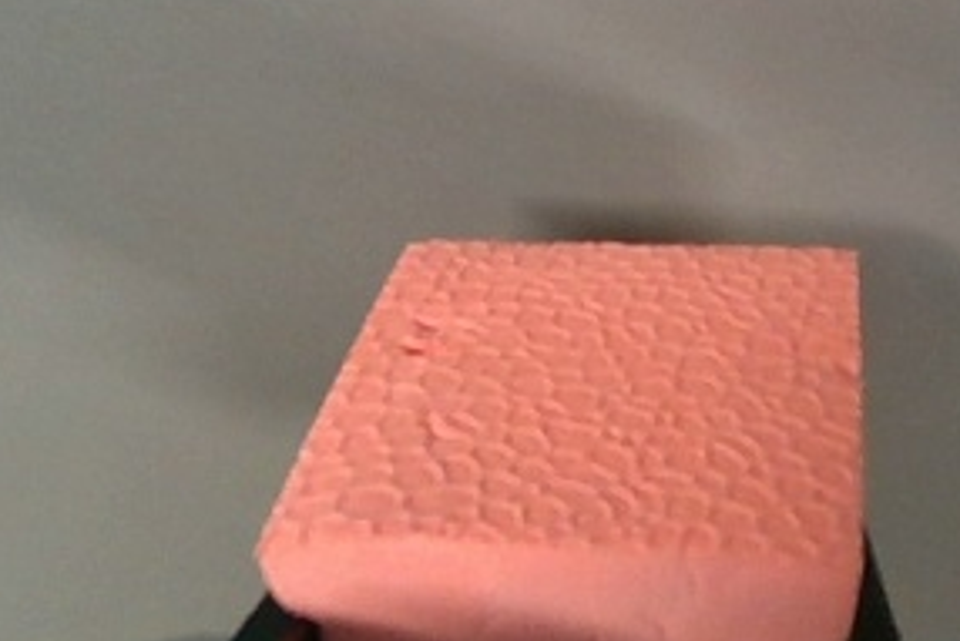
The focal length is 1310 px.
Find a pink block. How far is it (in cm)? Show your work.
Position in the image: (568, 518)
Endpoints: (266, 580), (857, 580)
Size in the image = 857 - 266 = 591 px
True size ≈ 5.7 cm
Depth = focal length · true size / size in the image = 1310 · 5.7 / 591 = 12.6 cm
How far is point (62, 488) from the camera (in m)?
0.246
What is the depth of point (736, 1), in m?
0.197
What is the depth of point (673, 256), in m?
0.171
